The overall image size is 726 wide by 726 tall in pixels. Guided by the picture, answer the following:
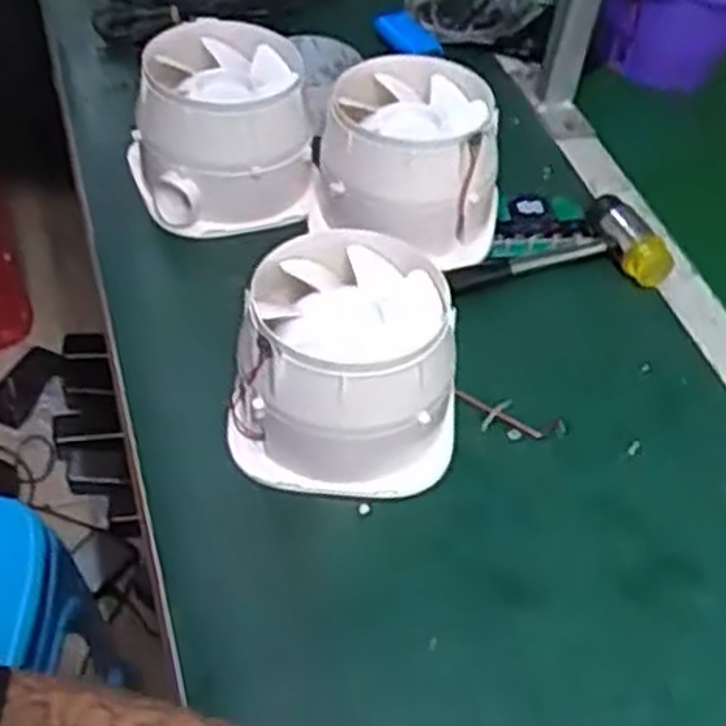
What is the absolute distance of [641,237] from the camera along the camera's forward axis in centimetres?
72.5

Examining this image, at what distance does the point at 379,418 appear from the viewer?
556mm

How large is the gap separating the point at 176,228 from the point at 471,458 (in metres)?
0.278

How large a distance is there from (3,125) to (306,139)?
2.196ft

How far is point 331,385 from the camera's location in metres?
0.541

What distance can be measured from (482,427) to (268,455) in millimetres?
135

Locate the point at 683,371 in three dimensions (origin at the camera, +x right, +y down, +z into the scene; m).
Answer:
(0.217, 0.006, 0.678)

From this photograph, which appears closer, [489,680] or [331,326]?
[489,680]

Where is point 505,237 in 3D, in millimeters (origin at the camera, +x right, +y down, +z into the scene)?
(103, -91, 734)

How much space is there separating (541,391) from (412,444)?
10.2cm

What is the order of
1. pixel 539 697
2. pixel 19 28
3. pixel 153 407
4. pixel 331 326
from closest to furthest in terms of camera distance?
pixel 539 697 → pixel 331 326 → pixel 153 407 → pixel 19 28

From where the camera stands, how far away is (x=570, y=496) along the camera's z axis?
0.608 metres

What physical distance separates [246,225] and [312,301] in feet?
0.538

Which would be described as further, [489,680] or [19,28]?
[19,28]

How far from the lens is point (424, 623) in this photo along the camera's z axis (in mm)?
545

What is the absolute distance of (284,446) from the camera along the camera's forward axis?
0.604 meters

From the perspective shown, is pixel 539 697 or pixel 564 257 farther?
pixel 564 257

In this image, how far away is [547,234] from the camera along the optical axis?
29.06 inches

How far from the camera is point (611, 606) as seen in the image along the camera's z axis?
1.843 feet

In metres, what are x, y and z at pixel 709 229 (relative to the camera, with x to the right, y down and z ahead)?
(0.396, -0.152, 1.147)

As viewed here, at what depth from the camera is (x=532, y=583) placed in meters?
0.566

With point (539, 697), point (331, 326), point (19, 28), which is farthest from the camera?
point (19, 28)

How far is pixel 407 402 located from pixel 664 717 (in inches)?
8.43
